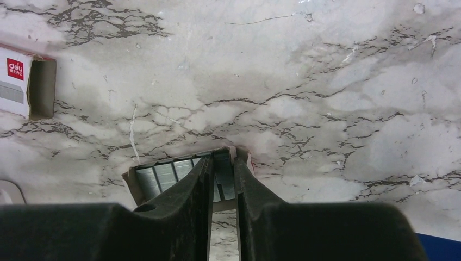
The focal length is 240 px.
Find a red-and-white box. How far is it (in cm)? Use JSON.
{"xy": [27, 69], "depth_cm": 12.6}
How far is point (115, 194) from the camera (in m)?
0.170
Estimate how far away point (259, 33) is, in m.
0.135
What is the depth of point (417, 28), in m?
0.132
